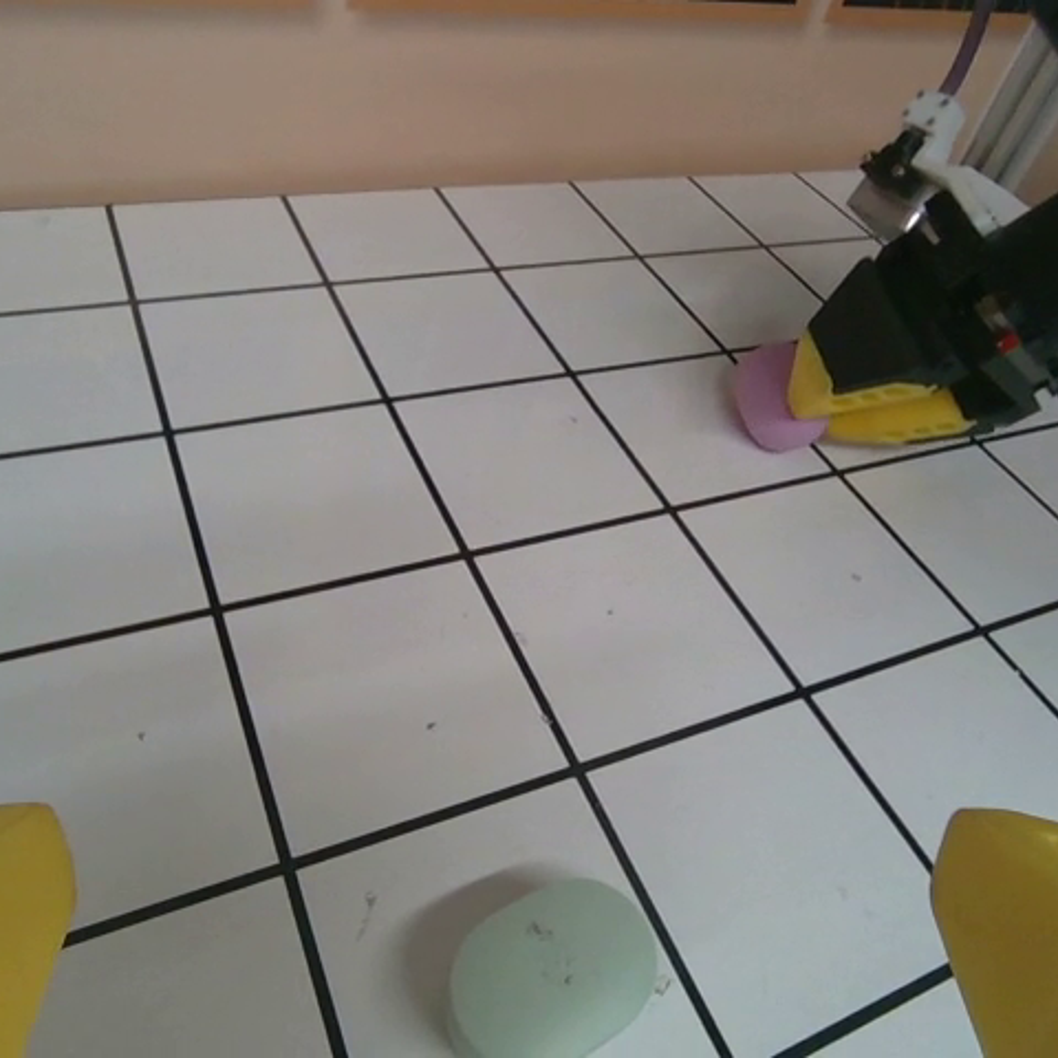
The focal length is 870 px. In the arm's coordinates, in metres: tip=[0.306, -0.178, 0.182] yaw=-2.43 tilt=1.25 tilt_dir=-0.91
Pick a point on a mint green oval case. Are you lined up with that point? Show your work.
Mint green oval case: at (549, 984)
Spot straight below the gripper: below the picture
Error right in the picture ≈ 0.039 m
Error up in the picture ≈ 0.034 m
Picture right, in the arm's axes = (cos(yaw), sin(yaw)) = (cos(-2.43), sin(-2.43)) = (-0.757, -0.653)
Picture up, in the arm's axes = (-sin(yaw), cos(yaw)) = (0.653, -0.757)
Move = error right × picture right + error up × picture up = 0.039 × (-0.757, -0.653) + 0.034 × (0.653, -0.757) = (-0.007, -0.051) m
Target = tip + move = (0.306, -0.178) + (-0.007, -0.051) = (0.299, -0.229) m
Distance to move = √((-0.007)² + (-0.051)²) = 0.051 m
Lined up (within 0.02 m)? 0.051 ≥ 0.02, so no
